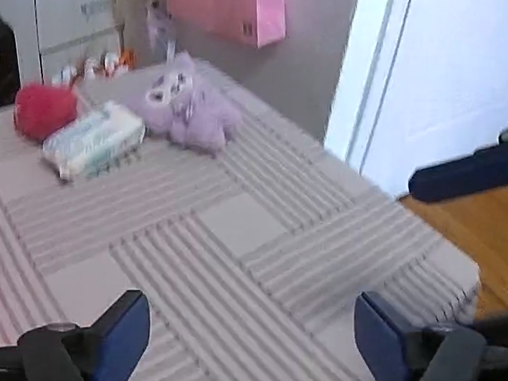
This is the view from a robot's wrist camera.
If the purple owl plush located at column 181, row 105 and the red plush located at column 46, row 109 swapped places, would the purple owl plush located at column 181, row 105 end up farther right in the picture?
no

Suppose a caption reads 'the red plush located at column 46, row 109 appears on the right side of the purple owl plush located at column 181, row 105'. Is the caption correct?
no

